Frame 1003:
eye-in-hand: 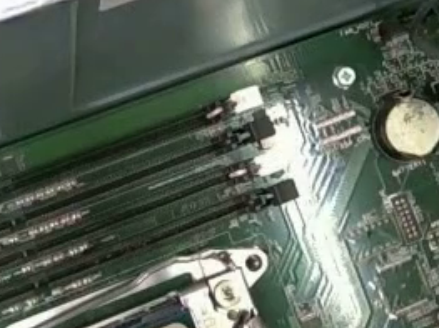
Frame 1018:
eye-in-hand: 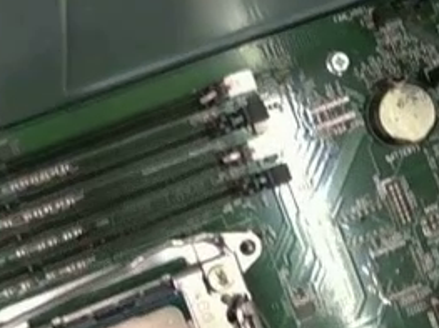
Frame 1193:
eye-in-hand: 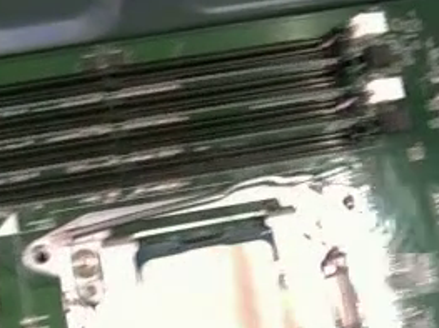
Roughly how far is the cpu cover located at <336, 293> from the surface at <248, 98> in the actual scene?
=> about 2.5 inches
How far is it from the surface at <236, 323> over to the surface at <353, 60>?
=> about 3.4 inches
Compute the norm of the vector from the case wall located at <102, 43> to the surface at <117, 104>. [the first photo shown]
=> about 2.9 inches
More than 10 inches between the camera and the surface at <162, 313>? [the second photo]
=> no
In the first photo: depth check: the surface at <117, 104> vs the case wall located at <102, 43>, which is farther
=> the surface at <117, 104>
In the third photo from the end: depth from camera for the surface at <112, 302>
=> about 8.0 inches
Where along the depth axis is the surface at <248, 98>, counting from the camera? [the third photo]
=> about 8.2 inches
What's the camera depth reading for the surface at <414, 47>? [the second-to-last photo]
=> about 9.4 inches
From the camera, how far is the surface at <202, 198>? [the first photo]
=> about 8.4 inches
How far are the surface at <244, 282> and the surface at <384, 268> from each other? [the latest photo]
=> about 1.8 inches
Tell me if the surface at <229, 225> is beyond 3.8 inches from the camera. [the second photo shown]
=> yes
